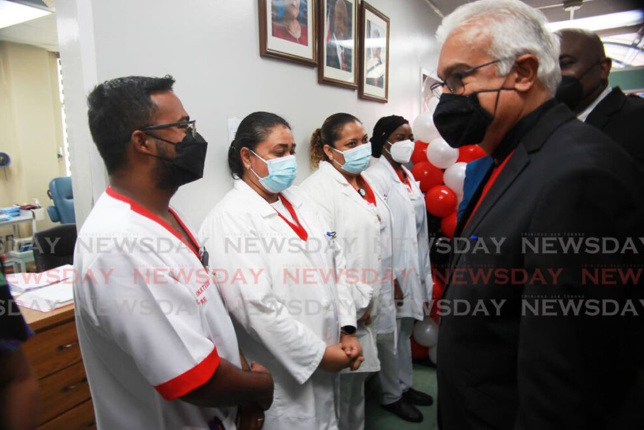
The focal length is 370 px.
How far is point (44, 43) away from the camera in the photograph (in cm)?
150

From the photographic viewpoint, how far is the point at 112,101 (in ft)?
3.06

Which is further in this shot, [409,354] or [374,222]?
[409,354]

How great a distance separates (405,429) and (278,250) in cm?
153

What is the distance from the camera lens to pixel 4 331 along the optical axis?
1.82 ft

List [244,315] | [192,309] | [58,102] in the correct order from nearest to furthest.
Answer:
[192,309], [244,315], [58,102]

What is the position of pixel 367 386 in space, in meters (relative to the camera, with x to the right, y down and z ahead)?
(0.32, 1.22, 2.60)

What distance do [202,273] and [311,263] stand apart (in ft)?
1.82

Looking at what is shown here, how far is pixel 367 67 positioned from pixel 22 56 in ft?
7.50

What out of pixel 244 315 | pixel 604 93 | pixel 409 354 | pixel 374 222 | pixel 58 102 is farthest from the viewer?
pixel 58 102

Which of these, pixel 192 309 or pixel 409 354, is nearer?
pixel 192 309

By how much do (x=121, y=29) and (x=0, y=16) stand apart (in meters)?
0.62

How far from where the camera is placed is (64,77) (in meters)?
1.19

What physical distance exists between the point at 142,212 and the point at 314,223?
84 centimetres

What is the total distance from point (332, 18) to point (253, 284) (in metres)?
1.74

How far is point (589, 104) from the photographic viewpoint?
154 cm

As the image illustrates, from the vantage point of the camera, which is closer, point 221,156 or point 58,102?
point 221,156

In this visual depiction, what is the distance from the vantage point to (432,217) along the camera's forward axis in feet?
9.72

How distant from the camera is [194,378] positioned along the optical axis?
843 millimetres

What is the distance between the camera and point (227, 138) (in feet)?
5.25

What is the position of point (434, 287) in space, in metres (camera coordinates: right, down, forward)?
(0.85, 0.55, 2.78)

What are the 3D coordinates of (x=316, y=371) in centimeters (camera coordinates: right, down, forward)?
(-2, 63, 148)

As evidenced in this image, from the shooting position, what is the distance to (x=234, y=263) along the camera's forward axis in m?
1.27
